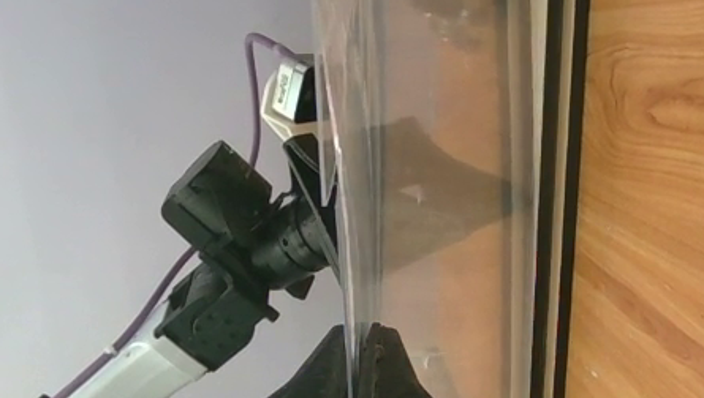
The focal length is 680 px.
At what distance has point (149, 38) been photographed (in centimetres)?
85.6

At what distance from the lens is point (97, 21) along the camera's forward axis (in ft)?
2.782

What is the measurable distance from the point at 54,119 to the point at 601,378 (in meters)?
0.746

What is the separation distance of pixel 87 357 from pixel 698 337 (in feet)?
2.803

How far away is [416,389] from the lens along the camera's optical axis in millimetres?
100

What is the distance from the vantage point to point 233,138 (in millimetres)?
885

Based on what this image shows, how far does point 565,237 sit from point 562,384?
0.310 ft

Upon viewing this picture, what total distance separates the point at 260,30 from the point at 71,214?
0.338 meters

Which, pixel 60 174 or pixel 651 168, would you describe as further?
pixel 60 174

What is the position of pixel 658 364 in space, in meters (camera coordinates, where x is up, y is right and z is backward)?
(-0.073, 0.136, -0.289)

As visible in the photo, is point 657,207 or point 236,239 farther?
point 236,239

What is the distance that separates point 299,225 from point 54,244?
1.771ft

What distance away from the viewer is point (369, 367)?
0.111 meters

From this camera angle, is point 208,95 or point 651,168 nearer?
point 651,168

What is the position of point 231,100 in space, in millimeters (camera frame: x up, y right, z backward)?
(123, -150, -877)

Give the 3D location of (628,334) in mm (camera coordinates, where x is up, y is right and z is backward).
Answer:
(-65, 134, -317)

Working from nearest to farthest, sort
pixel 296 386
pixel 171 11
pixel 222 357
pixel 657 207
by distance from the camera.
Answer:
pixel 296 386 → pixel 657 207 → pixel 222 357 → pixel 171 11

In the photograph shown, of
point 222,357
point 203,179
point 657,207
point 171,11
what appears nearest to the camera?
point 657,207

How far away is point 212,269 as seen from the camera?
0.516m

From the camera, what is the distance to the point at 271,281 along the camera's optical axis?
52.1 cm

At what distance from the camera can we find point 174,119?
0.877 metres

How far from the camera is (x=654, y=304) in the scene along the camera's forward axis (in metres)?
0.293

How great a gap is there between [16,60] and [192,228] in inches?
19.07
